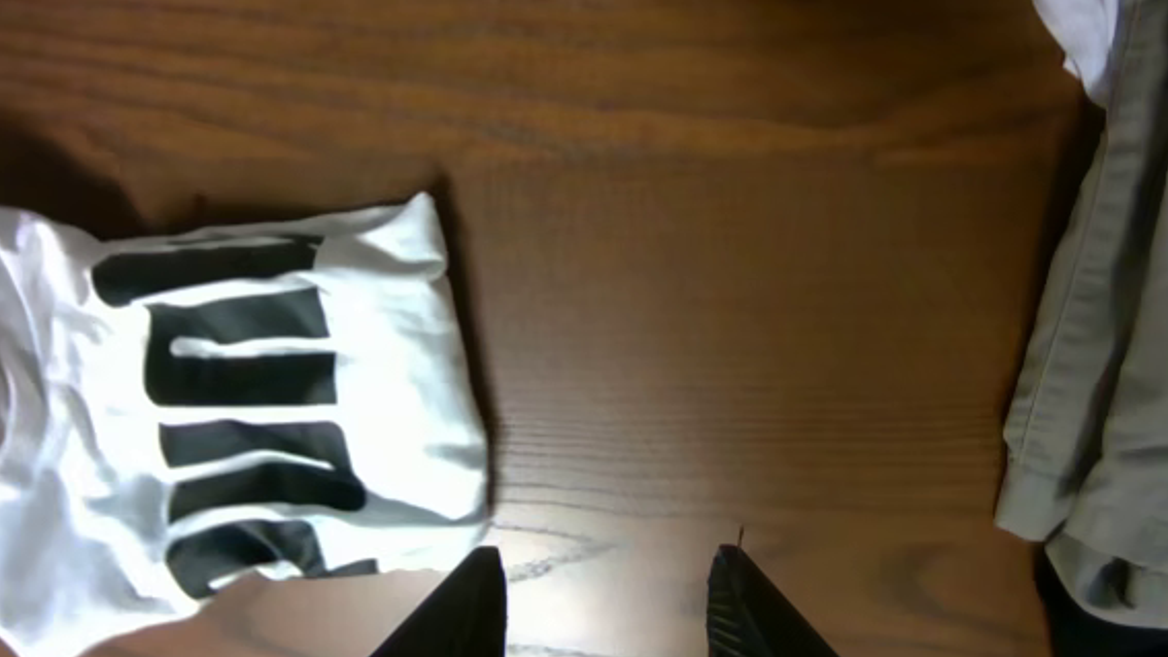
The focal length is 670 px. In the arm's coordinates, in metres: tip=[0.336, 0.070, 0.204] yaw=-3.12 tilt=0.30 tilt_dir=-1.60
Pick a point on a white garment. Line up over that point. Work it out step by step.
White garment: pixel (217, 423)
Going straight down, the gripper lands at: (603, 369)
Gap right in the picture ≈ -0.166 m
Gap up in the picture ≈ -0.019 m
Picture right, in the arm's axes = (cos(yaw), sin(yaw)) = (cos(-3.12), sin(-3.12)) = (-1.000, -0.022)
Picture up, in the arm's axes = (-sin(yaw), cos(yaw)) = (0.022, -1.000)
Move = gap right · picture right + gap up · picture up = -0.166 · (-1.000, -0.022) + (-0.019) · (0.022, -1.000) = (0.166, 0.023) m
Goal = tip + move = (0.336, 0.070) + (0.166, 0.023) = (0.502, 0.093) m
Length of the move = √(0.166² + 0.023²) = 0.168 m
Lined up before moving (within 0.02 m)? 0.168 ≥ 0.02, so no
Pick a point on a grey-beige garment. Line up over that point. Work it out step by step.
Grey-beige garment: pixel (1138, 433)
Going straight down, the gripper lands at: (603, 369)
Gap right in the picture ≈ 0.213 m
Gap up in the picture ≈ -0.019 m
Picture right, in the arm's axes = (cos(yaw), sin(yaw)) = (cos(-3.12), sin(-3.12)) = (-1.000, -0.022)
Picture up, in the arm's axes = (-sin(yaw), cos(yaw)) = (0.022, -1.000)
Move = gap right · picture right + gap up · picture up = 0.213 · (-1.000, -0.022) + (-0.019) · (0.022, -1.000) = (-0.213, 0.014) m
Goal = tip + move = (0.336, 0.070) + (-0.213, 0.014) = (0.123, 0.084) m
Length of the move = √((-0.213)² + 0.014²) = 0.213 m
Lined up before moving (within 0.02 m)? 0.213 ≥ 0.02, so no
